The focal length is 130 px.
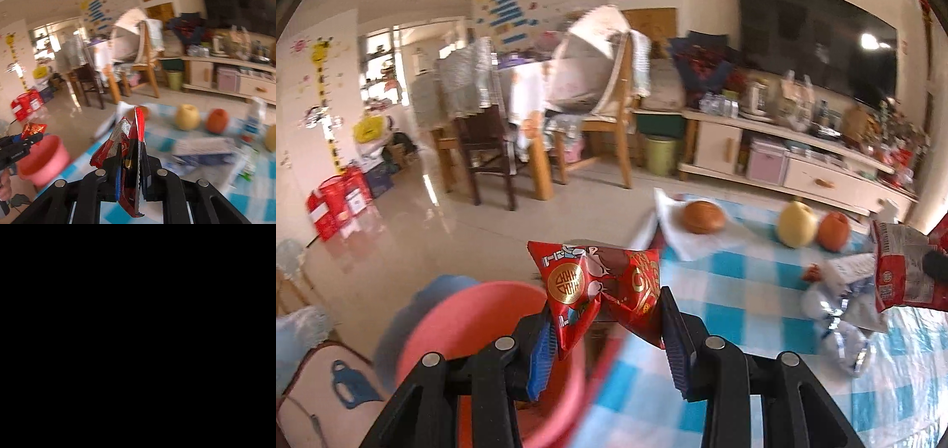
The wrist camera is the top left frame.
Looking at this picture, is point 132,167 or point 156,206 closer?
point 132,167

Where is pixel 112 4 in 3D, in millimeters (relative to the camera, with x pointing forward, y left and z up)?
(1655, 388, 1791)

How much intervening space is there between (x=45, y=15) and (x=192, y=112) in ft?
14.692

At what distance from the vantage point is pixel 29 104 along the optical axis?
7.365ft

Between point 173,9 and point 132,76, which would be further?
point 132,76

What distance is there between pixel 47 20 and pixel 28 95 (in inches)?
101.18

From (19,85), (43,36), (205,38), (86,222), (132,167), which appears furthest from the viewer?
(43,36)

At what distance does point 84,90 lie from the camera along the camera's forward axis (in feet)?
5.517

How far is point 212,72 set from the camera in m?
1.189

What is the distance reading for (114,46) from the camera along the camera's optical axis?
1308 millimetres

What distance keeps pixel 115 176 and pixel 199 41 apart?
155.6 centimetres

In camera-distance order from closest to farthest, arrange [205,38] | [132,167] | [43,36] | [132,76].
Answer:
[132,167], [205,38], [132,76], [43,36]

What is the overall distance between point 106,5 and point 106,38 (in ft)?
3.378

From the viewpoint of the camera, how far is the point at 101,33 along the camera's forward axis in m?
2.161

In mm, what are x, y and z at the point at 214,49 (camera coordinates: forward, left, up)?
(1097, -785, 634)

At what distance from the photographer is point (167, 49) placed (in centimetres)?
149.2

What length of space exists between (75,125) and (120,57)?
0.977 metres

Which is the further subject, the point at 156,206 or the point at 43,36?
the point at 43,36

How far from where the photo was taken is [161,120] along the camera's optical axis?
0.465 meters

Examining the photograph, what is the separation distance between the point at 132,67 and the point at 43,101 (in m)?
2.449

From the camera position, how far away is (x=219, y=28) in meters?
1.049

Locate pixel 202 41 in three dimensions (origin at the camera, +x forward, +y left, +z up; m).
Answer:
(1.222, -0.733, 0.789)

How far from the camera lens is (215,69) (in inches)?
46.90
